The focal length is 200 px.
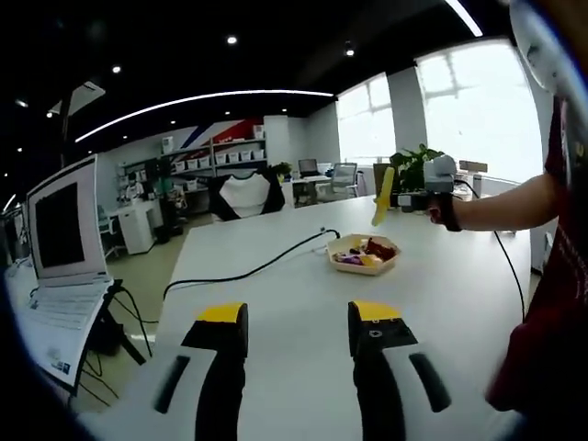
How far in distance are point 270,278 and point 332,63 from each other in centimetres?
352.5

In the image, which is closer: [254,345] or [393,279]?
[254,345]

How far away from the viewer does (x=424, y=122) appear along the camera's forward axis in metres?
2.007

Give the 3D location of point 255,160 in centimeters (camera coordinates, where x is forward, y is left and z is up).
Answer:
(466.0, 110.6, 146.9)

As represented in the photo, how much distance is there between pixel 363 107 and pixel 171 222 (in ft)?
14.442

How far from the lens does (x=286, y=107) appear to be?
4.643 metres

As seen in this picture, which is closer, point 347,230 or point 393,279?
point 393,279

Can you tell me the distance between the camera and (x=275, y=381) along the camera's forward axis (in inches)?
7.67

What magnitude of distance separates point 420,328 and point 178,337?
0.438 meters

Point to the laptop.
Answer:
[62,234]

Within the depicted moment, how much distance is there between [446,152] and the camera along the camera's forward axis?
1.869 m

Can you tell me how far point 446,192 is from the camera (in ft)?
0.955

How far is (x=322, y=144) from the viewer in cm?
478.7

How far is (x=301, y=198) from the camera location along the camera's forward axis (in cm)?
411.8

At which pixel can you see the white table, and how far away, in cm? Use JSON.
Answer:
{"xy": [276, 294], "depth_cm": 40.1}

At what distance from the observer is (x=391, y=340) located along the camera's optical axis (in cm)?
6.5

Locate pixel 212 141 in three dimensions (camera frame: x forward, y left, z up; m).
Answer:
(4.293, 2.209, 1.943)

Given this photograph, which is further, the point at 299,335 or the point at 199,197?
the point at 199,197

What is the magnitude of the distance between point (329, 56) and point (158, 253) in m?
4.123

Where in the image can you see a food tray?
(363, 254)
